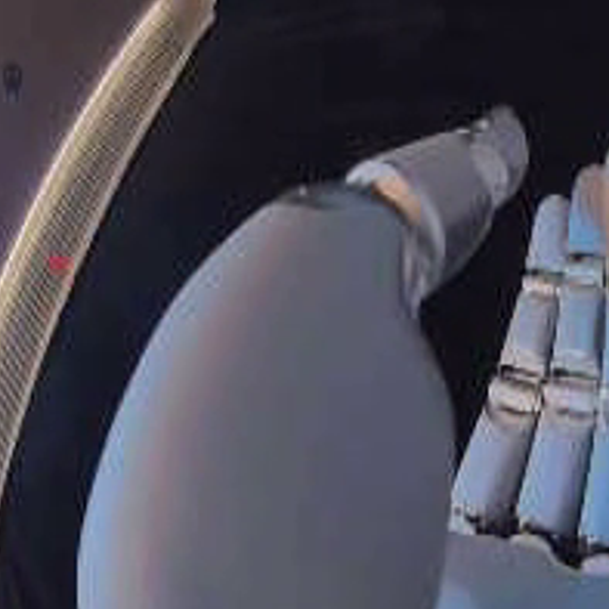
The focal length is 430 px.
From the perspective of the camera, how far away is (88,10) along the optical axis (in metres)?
1.60

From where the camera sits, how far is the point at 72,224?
1.63 metres

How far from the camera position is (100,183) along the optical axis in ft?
5.49

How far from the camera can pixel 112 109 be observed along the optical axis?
167.5 cm

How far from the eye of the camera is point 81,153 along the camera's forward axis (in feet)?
5.33

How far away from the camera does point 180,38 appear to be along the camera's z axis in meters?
1.79

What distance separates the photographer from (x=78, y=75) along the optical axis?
1.63 m
